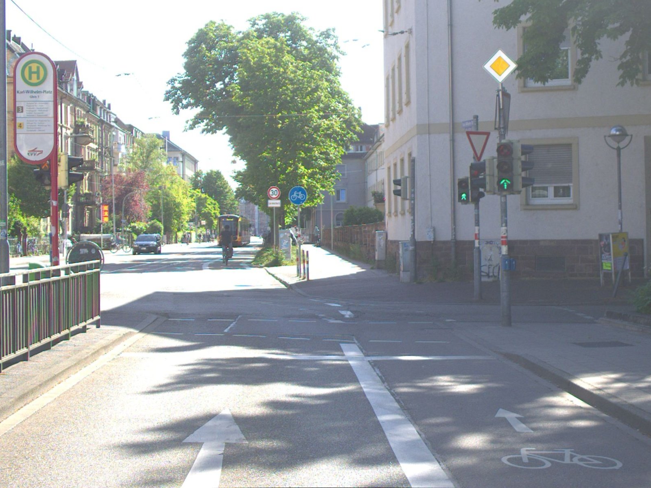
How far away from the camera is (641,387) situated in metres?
13.0

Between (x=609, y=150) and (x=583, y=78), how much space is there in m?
1.96

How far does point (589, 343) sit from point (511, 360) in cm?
259

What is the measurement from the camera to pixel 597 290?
32125 millimetres

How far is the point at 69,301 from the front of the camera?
17.0 metres

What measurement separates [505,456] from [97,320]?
35.4ft

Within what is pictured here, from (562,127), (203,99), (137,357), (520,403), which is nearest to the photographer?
(520,403)

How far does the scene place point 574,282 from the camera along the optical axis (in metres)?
34.6

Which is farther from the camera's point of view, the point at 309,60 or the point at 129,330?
the point at 309,60

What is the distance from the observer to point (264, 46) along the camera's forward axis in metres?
71.6

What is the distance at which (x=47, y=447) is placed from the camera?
32.8 feet

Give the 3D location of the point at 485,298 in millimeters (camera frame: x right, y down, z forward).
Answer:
(3635, 1233, 31694)

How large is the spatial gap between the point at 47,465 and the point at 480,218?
2757 cm

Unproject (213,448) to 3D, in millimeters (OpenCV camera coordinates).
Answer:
(-792, 1438, 9857)

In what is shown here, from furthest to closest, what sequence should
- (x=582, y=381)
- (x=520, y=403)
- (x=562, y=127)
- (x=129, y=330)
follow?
1. (x=562, y=127)
2. (x=129, y=330)
3. (x=582, y=381)
4. (x=520, y=403)

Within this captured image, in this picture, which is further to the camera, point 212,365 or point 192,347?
point 192,347

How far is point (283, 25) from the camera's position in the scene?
75.5 meters

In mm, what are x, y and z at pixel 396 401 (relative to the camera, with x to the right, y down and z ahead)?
(663, 1450, 12941)

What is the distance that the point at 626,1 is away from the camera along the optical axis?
27595mm

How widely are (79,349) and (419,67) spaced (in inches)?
930

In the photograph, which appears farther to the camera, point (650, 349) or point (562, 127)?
point (562, 127)

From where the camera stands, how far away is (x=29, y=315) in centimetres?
1454

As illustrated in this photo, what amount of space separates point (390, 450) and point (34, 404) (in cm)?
371
